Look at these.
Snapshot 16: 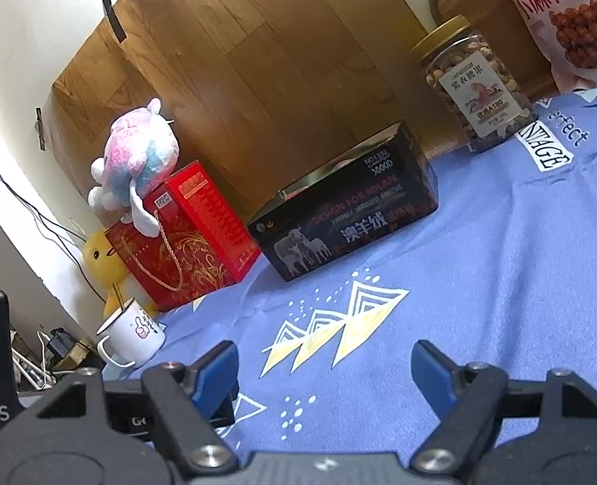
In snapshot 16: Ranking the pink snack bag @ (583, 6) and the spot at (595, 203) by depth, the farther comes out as the pink snack bag @ (583, 6).
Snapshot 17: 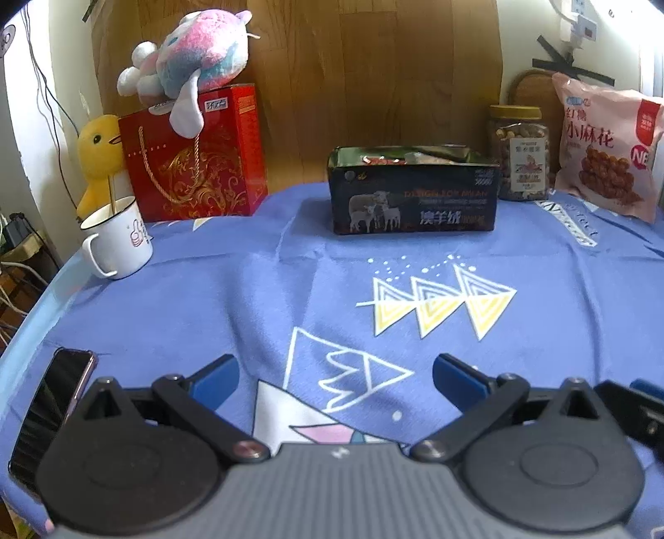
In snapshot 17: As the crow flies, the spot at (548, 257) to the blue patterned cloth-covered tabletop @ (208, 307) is 36.0 centimetres.
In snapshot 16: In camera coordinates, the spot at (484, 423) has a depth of 6.1 centimetres.
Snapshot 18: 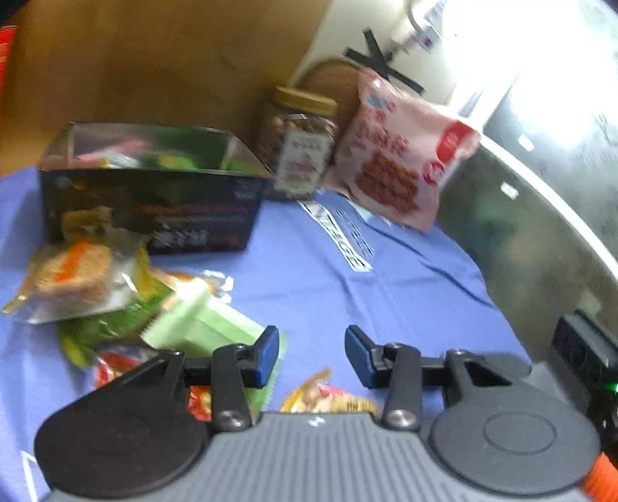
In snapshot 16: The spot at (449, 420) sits 6.3 centimetres from the camera.
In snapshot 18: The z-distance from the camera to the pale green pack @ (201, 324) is 16.7 centimetres.
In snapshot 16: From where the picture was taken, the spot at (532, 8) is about 32.4 centimetres away.
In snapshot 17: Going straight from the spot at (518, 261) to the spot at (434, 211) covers 11.3 centimetres.
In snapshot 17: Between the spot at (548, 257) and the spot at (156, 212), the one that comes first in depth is the spot at (548, 257).
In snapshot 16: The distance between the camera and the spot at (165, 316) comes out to 65.0 centimetres.
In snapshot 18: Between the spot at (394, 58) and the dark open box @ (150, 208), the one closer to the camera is the dark open box @ (150, 208).
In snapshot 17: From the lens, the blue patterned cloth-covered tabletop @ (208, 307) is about 27.4 centimetres away.
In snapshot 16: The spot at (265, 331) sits 37.0 centimetres from the camera.
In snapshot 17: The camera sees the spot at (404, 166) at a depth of 31.1 centimetres.
